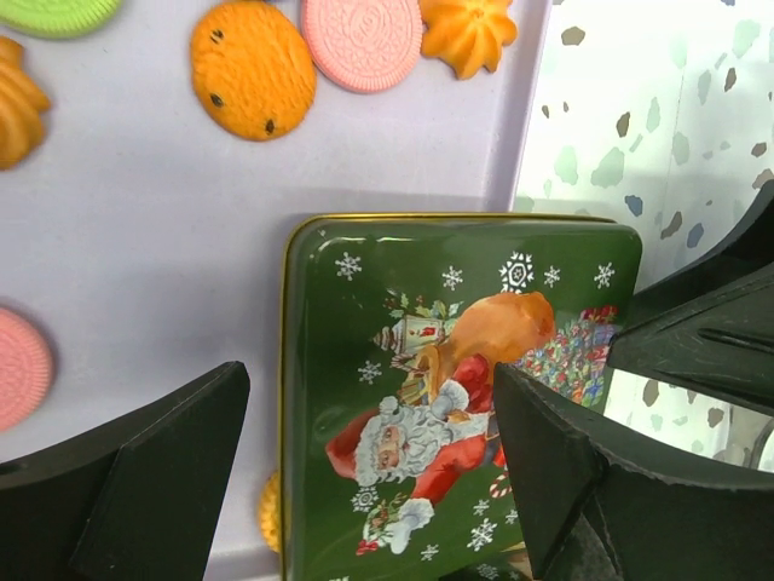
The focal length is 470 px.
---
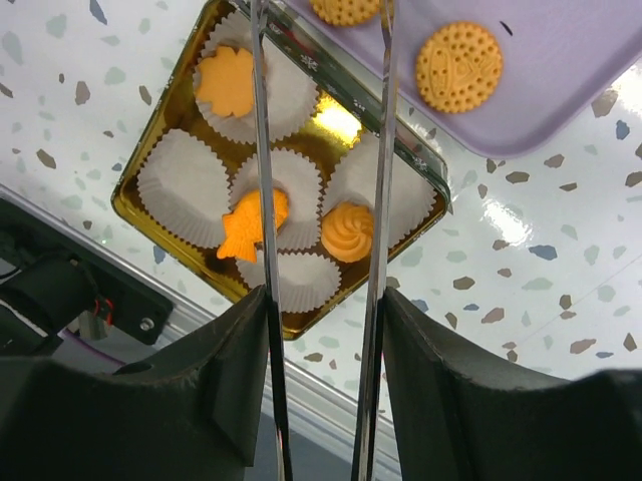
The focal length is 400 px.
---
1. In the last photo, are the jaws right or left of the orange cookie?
left
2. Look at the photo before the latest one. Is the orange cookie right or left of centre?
left
